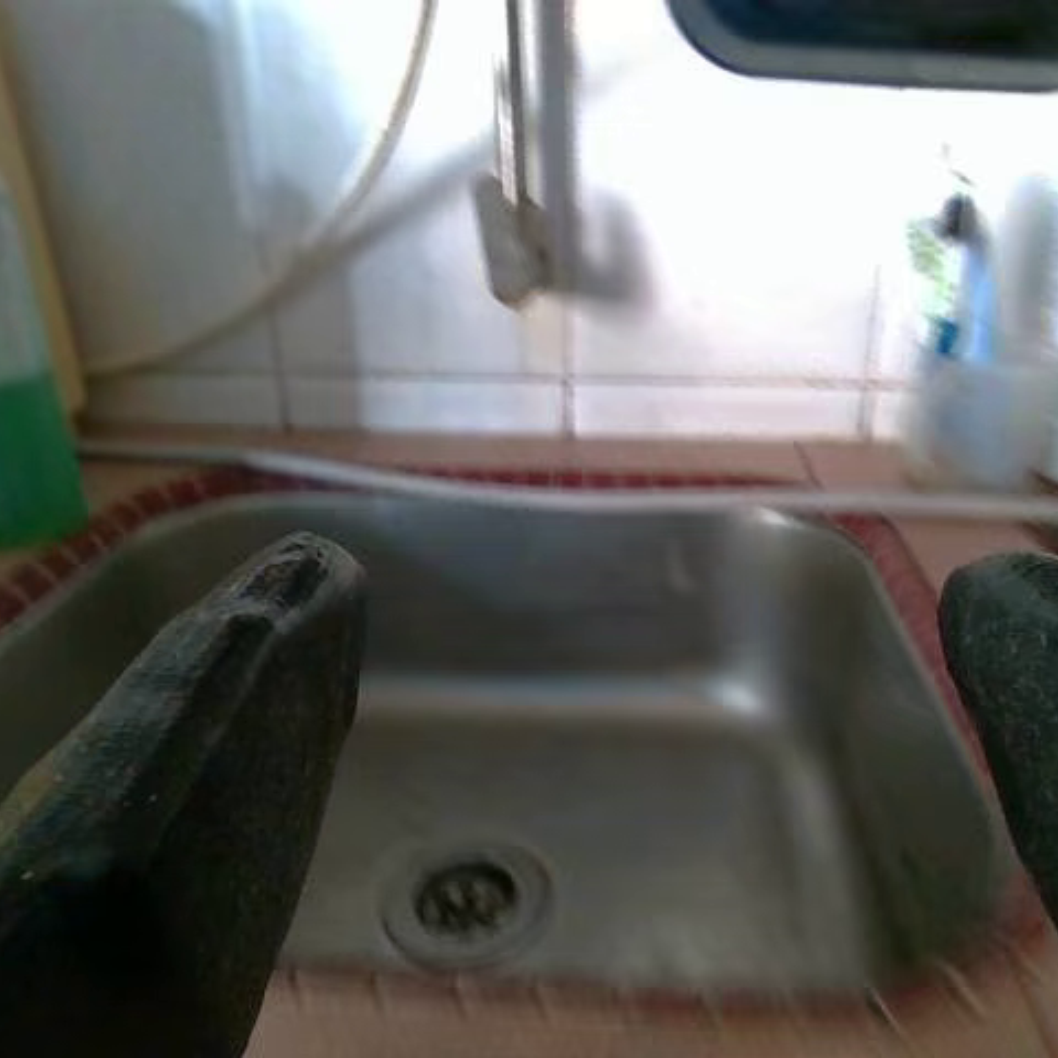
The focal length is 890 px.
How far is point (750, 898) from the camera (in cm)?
42.4
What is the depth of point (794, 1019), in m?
0.199
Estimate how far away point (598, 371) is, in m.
0.550
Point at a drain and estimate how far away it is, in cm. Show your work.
Pixel: (461, 909)
Opposite edges: (384, 907), (547, 907)
Size in the image = 547 − 384 = 163 px
Real size ≈ 7.8 cm
Depth = focal length × real size / size in the image = 890 × 7.8 / 163 = 42.6 cm
